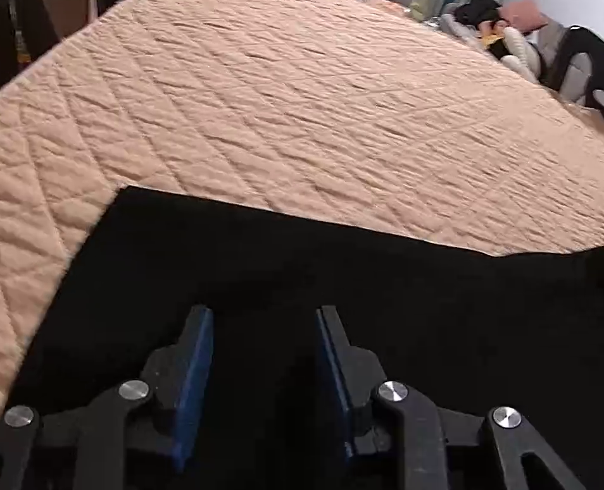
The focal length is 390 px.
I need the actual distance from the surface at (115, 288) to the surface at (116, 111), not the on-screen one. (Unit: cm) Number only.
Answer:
11.6
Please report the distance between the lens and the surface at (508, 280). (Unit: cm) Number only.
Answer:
18.8
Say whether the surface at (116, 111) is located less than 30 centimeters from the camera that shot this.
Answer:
Yep.
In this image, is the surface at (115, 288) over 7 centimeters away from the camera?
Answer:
Yep.
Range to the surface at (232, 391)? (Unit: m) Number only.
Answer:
0.118
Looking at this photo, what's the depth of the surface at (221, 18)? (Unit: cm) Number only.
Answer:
32.2
